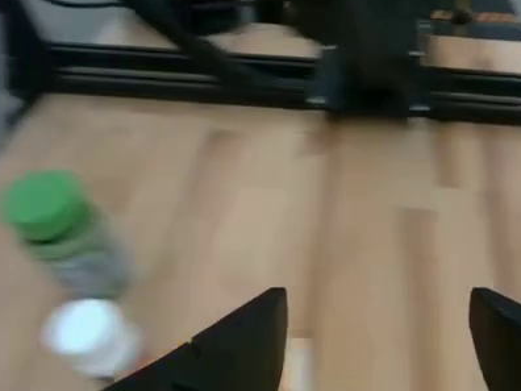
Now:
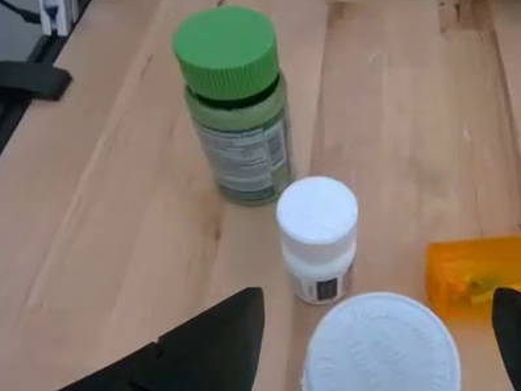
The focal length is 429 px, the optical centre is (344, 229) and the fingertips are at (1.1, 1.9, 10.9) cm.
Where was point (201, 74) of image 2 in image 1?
[16, 224]
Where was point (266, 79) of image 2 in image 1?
[58, 228]
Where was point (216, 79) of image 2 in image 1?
[28, 227]
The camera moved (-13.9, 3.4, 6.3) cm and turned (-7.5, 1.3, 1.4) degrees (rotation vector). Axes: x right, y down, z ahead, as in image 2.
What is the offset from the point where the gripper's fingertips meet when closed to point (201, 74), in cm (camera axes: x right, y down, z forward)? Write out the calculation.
Match in image 1: (16, 224)
Lens distortion: small
Corrected for the turn = (16, 224) rotated by (7.5, -1.3, -1.4) degrees = (-3, 175)
Parallax in x = -3 − 201 = -204 px
Pixels from centre = -3 − 344 = -347 px
Depth = (focal length × move right − pixels from centre × move ahead) ÷ parallax = (429 × (-13.9) − (-347) × 6.3) ÷ (-204) = (-5963.1 − (-2186.1)) ÷ (-204) = -3777 ÷ (-204) = 18.5 cm
Right of the camera = (x − centre x) × depth ÷ focal length = (201 − 344) × 18.5 ÷ 429 = -6.2 cm
Down from the camera = (y − centre y) × depth ÷ focal length = (74 − 229) × 18.5 ÷ 429 = -6.7 cm
Offset = (right, down, depth) − fingertips = (-6.2, -6.7, 18.5) − (1.1, 1.9, 10.9) = (-7.3, -8.6, 7.6) cm
If I closed now, would that point be between the fingertips? no
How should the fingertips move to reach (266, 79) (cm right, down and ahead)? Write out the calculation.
Match in image 1: (58, 228)
Lens distortion: small
Corrected for the turn = (58, 228) rotated by (7.5, -1.3, -1.4) degrees = (41, 178)
Parallax in x = 41 − 266 = -225 px
Pixels from centre = 41 − 344 = -303 px
Depth = (focal length × move right − pixels from centre × move ahead) ÷ parallax = (429 × (-13.9) − (-303) × 6.3) ÷ (-225) = (-5963.1 − (-1908.9)) ÷ (-225) = -4054.2 ÷ (-225) = 18.0 cm
Right of the camera = (x − centre x) × depth ÷ focal length = (266 − 344) × 18.0 ÷ 429 = -3.3 cm
Down from the camera = (y − centre y) × depth ÷ focal length = (79 − 229) × 18.0 ÷ 429 = -6.3 cm
Offset = (right, down, depth) − fingertips = (-3.3, -6.3, 18.0) − (1.1, 1.9, 10.9) = (-4.4, -8.2, 7.1) cm
If I closed now, would that point be between the fingertips? no
